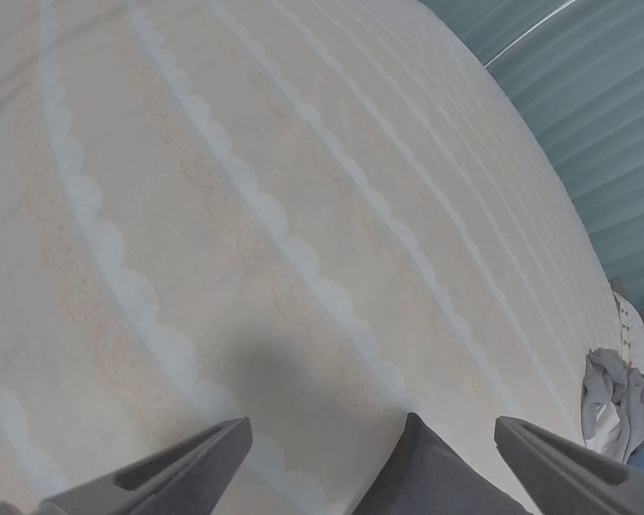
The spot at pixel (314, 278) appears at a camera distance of 14 centimetres.
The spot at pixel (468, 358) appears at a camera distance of 17 centimetres.
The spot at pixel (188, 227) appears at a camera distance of 12 centimetres.
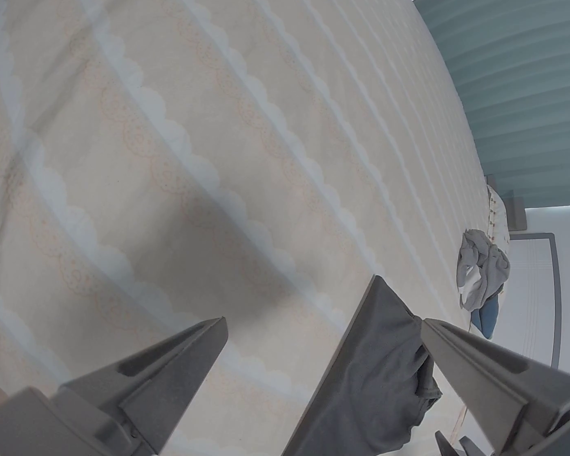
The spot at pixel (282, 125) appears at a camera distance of 17 centimetres.
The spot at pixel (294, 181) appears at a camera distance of 17 centimetres.
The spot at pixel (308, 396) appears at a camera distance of 17 centimetres.
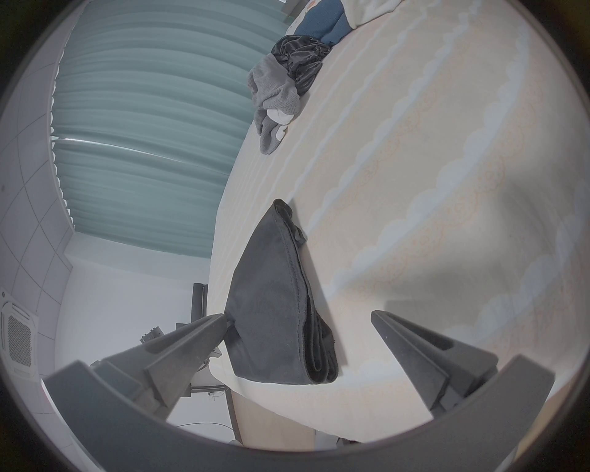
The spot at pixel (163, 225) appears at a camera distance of 179 centimetres.
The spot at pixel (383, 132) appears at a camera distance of 12 centimetres.
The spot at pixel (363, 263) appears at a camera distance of 12 centimetres.
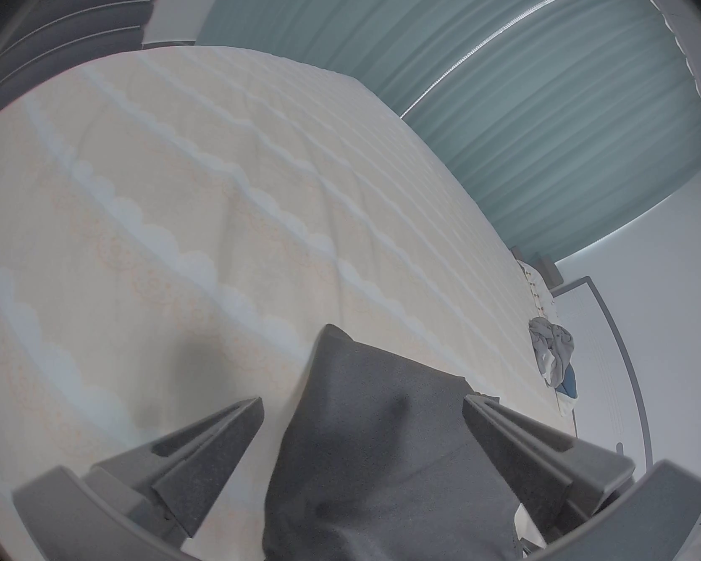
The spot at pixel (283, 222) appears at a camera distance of 15 centimetres.
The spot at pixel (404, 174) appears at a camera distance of 40 centimetres.
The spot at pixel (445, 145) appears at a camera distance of 119 centimetres.
